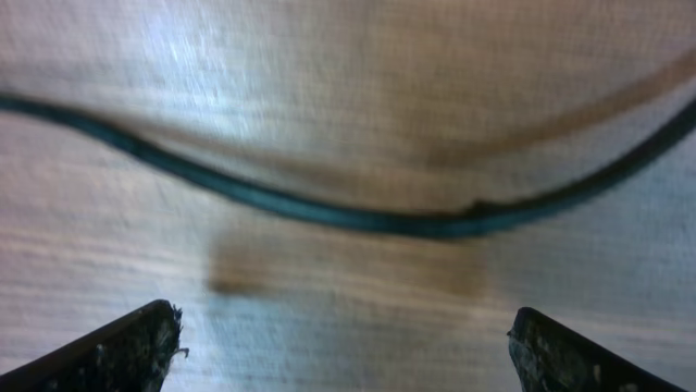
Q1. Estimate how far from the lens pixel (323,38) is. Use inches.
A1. 3.9 inches

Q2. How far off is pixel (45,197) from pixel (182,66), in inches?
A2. 2.4 inches

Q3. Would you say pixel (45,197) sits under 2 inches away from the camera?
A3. no

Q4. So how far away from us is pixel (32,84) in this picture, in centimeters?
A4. 10.3 centimeters

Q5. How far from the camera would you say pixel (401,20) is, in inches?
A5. 3.8 inches

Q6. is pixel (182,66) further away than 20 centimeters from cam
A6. no

